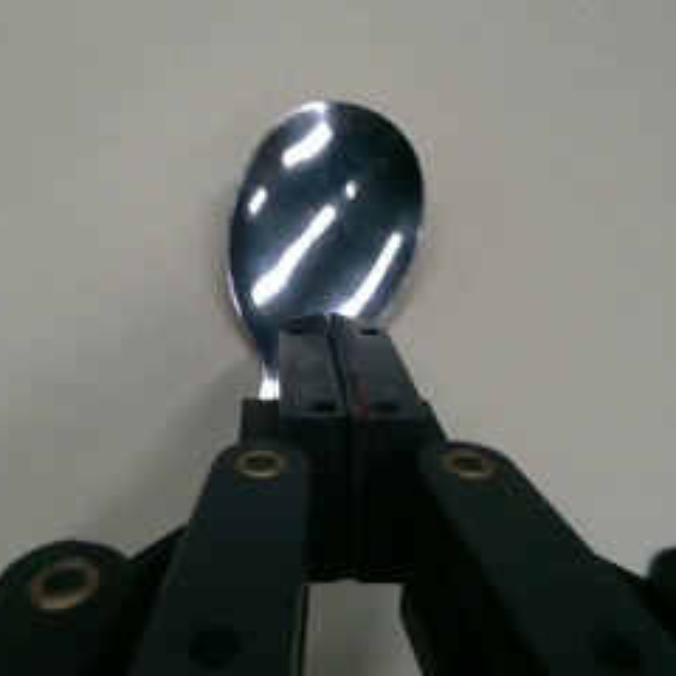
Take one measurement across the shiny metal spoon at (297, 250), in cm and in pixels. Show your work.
Actual size ~ 3.3 cm
Opposite edges: (229, 250), (415, 250)
Apparent size = 415 - 229 = 186 px
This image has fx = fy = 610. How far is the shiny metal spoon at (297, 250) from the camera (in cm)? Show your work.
Depth = focal length * actual size / apparent size = 610 * 3.3 / 186 = 10.8 cm
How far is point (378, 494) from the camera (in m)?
0.07
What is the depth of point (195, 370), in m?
0.12
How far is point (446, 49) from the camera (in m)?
0.16
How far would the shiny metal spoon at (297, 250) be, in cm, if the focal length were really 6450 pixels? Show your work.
Depth = focal length * actual size / apparent size = 6450 * 3.3 / 186 = 114.4 cm
